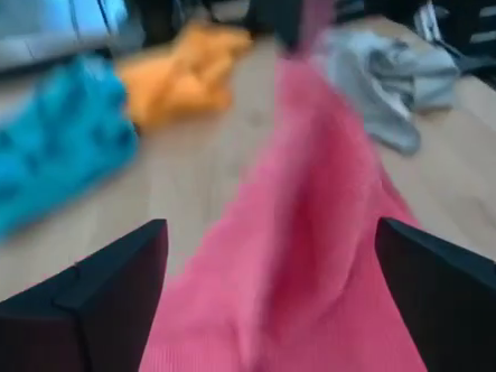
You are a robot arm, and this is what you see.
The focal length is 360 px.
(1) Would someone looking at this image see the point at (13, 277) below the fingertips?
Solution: Yes.
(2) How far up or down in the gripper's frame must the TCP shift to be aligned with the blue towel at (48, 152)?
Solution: Down 5.2 centimeters.
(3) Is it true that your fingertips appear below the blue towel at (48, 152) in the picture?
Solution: Yes.
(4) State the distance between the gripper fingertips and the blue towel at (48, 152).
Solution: 34.2 centimeters.
